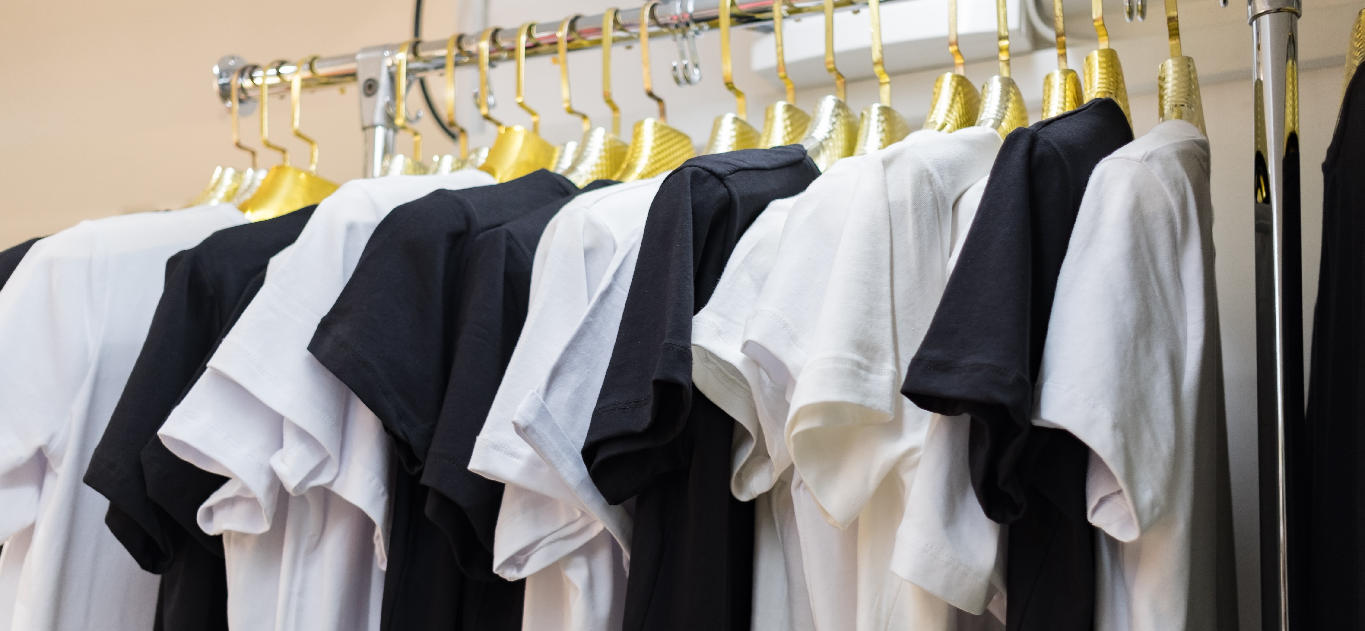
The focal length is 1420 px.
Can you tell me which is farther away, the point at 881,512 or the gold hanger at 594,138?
The gold hanger at 594,138.
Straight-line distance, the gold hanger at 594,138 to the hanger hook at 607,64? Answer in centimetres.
Approximately 7.4 cm.
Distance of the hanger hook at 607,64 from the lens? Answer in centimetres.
Approximately 112.8 cm.
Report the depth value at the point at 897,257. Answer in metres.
Approximately 0.767 m.
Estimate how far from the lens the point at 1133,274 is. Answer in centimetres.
Approximately 70.8 cm.
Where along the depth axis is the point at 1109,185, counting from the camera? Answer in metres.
Approximately 0.726 m.
